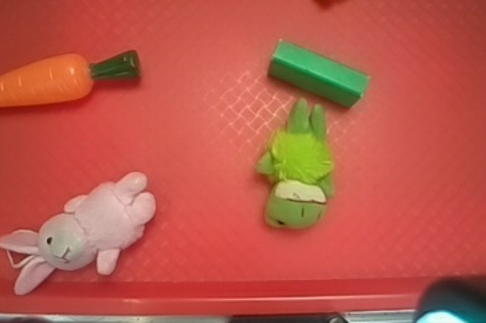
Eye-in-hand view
Q: Does the green block at (318,73) sit sideways between the pink plush bunny at (78,235) and the image's right edge?
A: yes
Q: Pushing the carrot at (31,82) over toward the green plush toy at (297,170): left or right, camera view?
A: right
Q: If a cloth were dragged sideways across the view toward the left, which would be the final one it met, the pink plush bunny at (78,235) or the green plush toy at (297,170)?
A: the pink plush bunny
Q: Between the carrot at (31,82) and the image centre, which has the smaller pixel x-coordinate, the object or the centre?
A: the object
